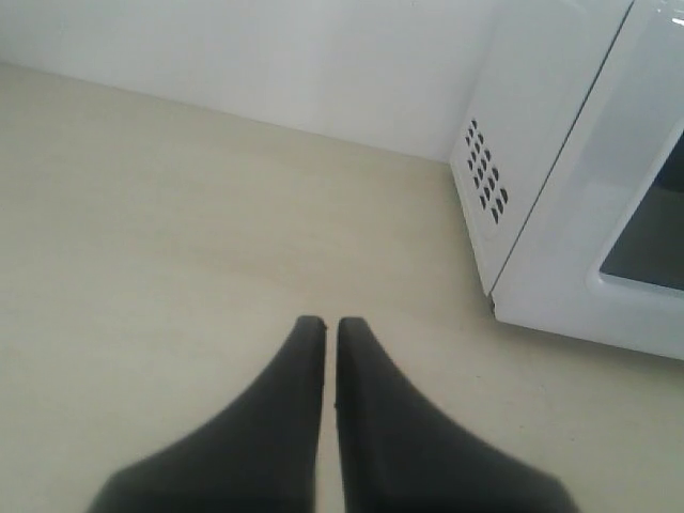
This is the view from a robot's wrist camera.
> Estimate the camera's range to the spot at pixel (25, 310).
0.339 meters
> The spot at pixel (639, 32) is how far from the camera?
0.287 meters
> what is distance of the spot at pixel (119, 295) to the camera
0.366 meters
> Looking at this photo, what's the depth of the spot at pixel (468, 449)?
0.066 meters
